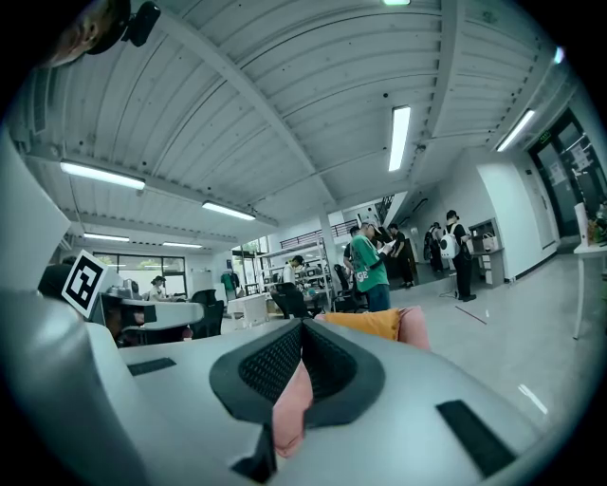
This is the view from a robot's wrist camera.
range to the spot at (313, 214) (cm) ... 391.9
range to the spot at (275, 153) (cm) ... 187.5
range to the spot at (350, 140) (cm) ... 182.9
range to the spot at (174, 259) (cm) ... 436.5
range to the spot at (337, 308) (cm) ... 243.4
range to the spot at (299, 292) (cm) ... 191.5
